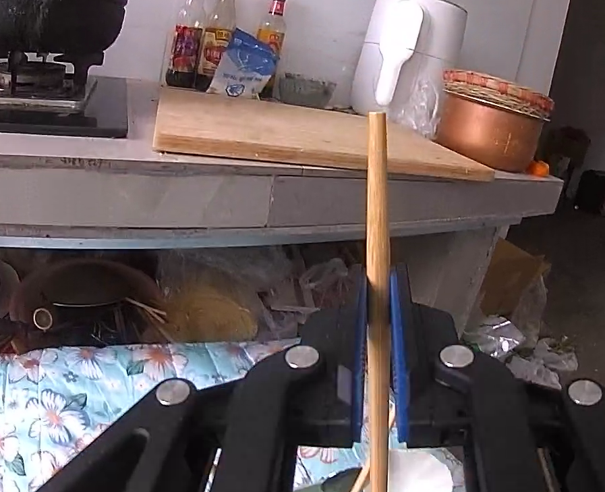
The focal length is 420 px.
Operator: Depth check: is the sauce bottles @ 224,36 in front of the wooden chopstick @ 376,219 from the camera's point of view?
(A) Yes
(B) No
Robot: (B)
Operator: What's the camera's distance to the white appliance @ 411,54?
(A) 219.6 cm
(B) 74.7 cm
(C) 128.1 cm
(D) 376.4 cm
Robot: (B)
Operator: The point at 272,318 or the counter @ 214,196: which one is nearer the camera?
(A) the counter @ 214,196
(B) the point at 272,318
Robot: (A)
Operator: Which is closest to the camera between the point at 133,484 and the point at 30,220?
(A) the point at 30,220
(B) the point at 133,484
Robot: (B)
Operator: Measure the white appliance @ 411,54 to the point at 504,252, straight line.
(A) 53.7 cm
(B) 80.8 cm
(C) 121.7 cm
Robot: (B)
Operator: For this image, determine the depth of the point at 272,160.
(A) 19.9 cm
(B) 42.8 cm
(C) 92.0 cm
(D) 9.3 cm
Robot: (B)
